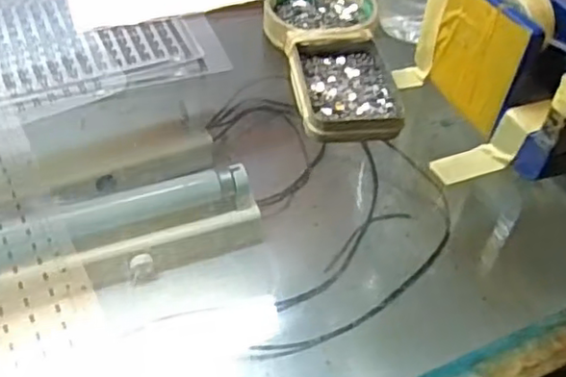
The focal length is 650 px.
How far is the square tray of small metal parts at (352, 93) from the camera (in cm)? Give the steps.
Endpoints: (290, 87), (396, 87)
Actual span ~ 6.9 cm
Apparent span = 396 - 290 = 106 px
Distance = focal length * actual span / apparent span = 650 * 6.9 / 106 = 42.3 cm
